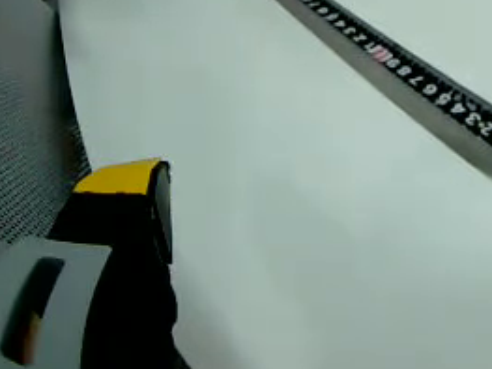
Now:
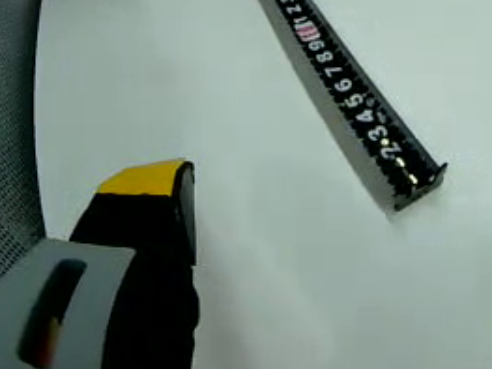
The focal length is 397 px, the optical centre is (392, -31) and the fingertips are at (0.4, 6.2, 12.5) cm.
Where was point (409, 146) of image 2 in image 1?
out of view
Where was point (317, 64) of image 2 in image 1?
[401, 77]
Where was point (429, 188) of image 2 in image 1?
out of view
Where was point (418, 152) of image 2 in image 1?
out of view
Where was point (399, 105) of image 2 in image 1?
[476, 97]
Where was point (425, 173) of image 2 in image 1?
out of view
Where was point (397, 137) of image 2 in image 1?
[490, 118]
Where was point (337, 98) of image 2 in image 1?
[430, 99]
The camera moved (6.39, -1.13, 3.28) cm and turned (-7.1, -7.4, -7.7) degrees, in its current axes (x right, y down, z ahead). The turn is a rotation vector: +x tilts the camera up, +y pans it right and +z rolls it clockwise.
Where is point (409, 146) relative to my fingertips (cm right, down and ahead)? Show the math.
Match in image 1: out of view, so can't triangulate
Estimated depth ≈ 15.6 cm
Right of the camera ≈ 0.7 cm
Down from the camera ≈ 7.5 cm
Offset = (right, down, depth) − fingertips = (0.7, 7.5, 15.6) − (0.4, 6.2, 12.5) = (0.3, 1.3, 3.1) cm
If I closed now, would that point be between the fingertips? no
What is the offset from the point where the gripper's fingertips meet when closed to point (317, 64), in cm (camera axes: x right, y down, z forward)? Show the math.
Match in image 1: (401, 77)
Lens distortion: small
With the camera's turn undone = (401, 77) rotated by (7.1, 7.4, 7.7) degrees = (441, 30)
Shift in x = 441 − 317 = 124 px
Pixels from centre = 441 − 392 = 49 px
Depth = (focal length × move right − pixels from centre × move ahead) / shift = (397 × 6.39 − 49 × 3.28) / 124 = (2536.83 − 160.72) / 124 = 2376.11 / 124 = 19.2 cm
Right of the camera ≈ -3.8 cm
Down from the camera ≈ 4.8 cm
Offset = (right, down, depth) − fingertips = (-3.8, 4.8, 19.2) − (0.4, 6.2, 12.5) = (-4.2, -1.4, 6.7) cm
If I closed now, would that point be between the fingertips? no
